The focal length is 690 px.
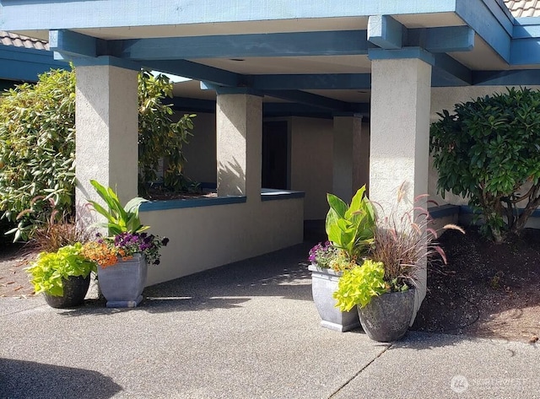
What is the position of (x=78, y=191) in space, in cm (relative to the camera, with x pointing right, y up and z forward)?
(-222, 9, 800)

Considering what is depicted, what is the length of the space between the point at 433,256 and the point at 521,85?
8.89ft

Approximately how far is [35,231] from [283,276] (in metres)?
3.21

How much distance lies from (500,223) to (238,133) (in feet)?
13.9

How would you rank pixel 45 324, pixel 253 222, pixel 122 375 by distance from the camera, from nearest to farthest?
pixel 122 375
pixel 45 324
pixel 253 222

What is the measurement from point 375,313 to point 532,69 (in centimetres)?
452

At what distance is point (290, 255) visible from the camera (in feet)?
36.3

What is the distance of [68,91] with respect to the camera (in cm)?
913

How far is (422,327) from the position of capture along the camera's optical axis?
6.49 meters

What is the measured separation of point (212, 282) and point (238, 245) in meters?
1.66

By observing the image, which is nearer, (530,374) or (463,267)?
(530,374)

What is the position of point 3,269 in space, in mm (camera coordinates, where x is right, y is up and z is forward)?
(-3643, -958, 9430)

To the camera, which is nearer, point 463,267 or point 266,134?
point 463,267

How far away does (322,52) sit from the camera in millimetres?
6930

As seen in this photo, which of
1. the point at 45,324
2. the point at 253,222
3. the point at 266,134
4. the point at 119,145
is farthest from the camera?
the point at 266,134

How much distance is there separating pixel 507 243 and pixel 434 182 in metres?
1.79

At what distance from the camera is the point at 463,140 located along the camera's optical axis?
25.0ft

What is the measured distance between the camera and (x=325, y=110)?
1451 cm

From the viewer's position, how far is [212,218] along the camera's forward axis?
9656 millimetres

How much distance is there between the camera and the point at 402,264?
5.98 metres

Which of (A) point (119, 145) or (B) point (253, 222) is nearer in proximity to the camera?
(A) point (119, 145)

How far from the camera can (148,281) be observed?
8.38m

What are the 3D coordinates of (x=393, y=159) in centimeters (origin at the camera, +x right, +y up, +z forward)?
(117, 38, 654)
